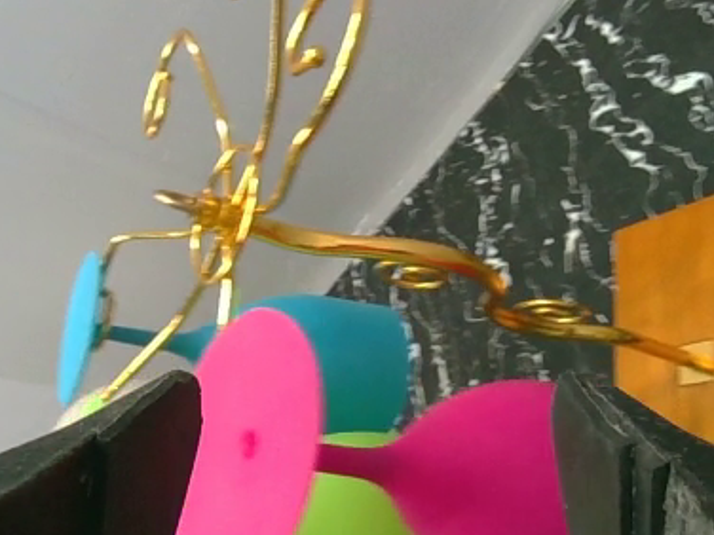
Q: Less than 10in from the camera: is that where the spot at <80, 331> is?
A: No
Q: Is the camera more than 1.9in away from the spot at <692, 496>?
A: Yes
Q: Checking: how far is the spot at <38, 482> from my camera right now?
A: 3.5in
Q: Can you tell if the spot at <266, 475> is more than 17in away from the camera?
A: No
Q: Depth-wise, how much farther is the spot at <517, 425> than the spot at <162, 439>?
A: 4.1in
